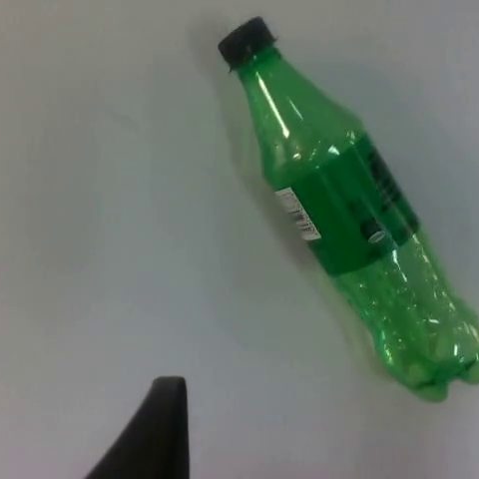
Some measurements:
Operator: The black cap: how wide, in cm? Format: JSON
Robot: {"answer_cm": 1.7}
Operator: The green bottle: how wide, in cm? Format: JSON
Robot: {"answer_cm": 5.6}
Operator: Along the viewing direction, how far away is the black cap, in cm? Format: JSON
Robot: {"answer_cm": 32.8}
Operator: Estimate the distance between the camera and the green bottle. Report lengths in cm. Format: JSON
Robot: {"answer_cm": 31.3}
